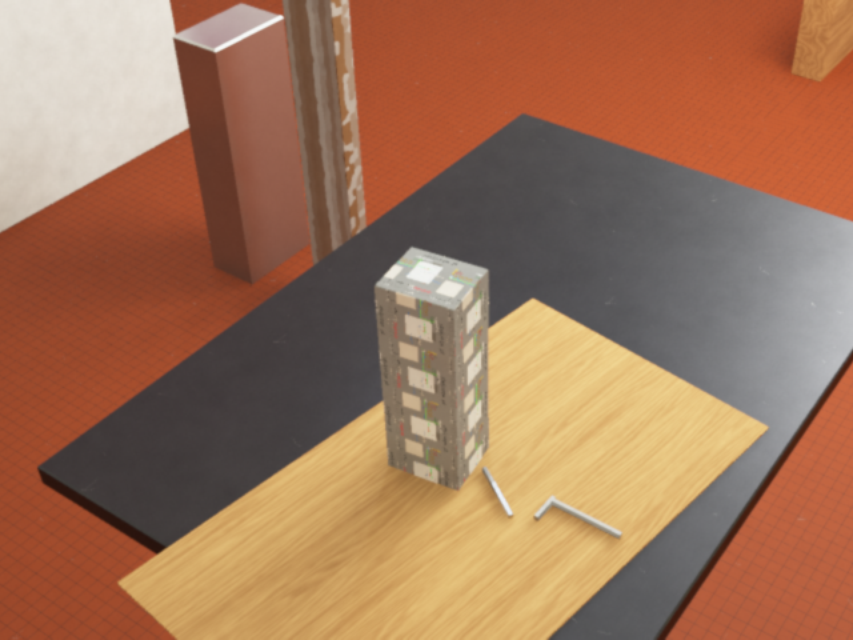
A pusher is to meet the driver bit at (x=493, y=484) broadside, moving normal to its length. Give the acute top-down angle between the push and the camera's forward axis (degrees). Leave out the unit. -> 70
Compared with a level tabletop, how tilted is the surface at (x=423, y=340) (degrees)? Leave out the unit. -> 90
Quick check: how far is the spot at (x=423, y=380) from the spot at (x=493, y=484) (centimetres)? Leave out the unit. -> 14.3
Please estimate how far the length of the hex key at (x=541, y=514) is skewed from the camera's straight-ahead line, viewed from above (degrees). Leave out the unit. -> 51
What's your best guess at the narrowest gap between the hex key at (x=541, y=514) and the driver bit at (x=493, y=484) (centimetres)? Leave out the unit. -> 1.8
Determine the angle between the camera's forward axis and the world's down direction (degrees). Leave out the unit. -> 52
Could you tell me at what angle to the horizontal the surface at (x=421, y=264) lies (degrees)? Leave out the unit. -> 0
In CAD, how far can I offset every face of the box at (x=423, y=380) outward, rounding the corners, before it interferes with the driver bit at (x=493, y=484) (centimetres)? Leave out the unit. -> 0.8
